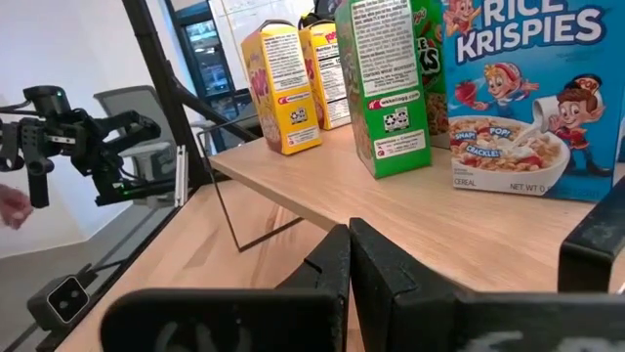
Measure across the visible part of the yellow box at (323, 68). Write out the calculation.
True size ~ 12.5 cm
Edge pixels: (316, 22), (333, 127)
Apparent size = sqrt((333 - 316)**2 + (127 - 22)**2) = 106 px
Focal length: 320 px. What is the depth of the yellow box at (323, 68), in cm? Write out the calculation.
Distance from the camera = focal length * true size / apparent size = 320 * 12.5 / 106 = 37.7 cm
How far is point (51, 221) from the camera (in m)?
2.768
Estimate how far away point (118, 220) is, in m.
3.143
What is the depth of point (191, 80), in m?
3.749
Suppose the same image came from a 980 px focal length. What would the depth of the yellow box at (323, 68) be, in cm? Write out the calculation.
Distance from the camera = focal length * true size / apparent size = 980 * 12.5 / 106 = 115.6 cm
